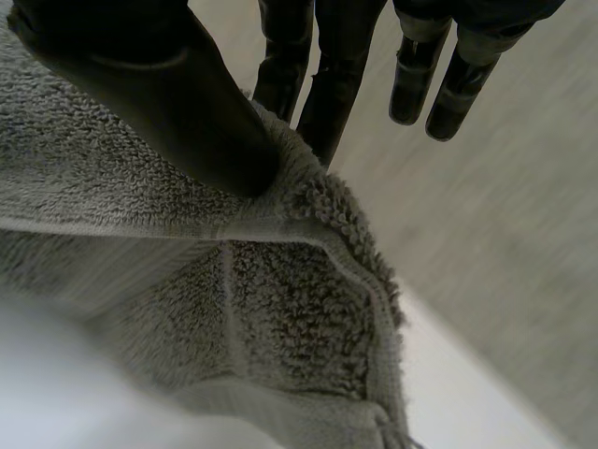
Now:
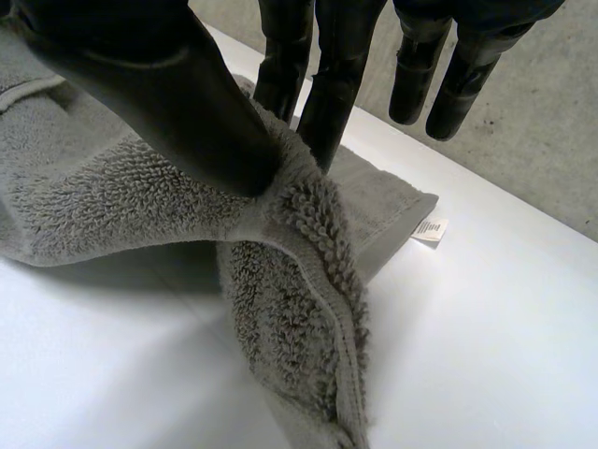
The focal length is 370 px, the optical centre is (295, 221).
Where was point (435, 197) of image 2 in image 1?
hidden
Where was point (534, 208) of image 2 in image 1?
[441, 322]
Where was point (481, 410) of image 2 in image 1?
out of view
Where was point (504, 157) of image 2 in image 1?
[421, 266]
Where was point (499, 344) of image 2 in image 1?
out of view
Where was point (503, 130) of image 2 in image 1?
[423, 240]
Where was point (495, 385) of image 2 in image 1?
out of view
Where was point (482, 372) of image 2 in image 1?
out of view
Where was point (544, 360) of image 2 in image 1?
out of view
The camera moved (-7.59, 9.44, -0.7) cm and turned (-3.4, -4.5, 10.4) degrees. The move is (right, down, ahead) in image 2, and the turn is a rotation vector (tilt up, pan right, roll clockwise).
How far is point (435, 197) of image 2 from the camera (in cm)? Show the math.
In image 1: hidden, so can't triangulate
Estimated depth ≈ 46.4 cm
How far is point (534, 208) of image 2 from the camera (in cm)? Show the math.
In image 1: (441, 322)
Lens distortion: small
Without the rotation = (441, 322) rotated by (3.4, 4.5, -10.4) degrees = (488, 271)
Parallax in y = 271 - 208 = 63 px
Pixels from centre = 271 - 221 = 50 px
Depth = (focal length · move down - pixels from centre · move ahead) / parallax = (370 · 9.44 - 50 · (-0.7)) / 63 = (3492.8 - (-35)) / 63 = 3527.8 / 63 = 56.0 cm
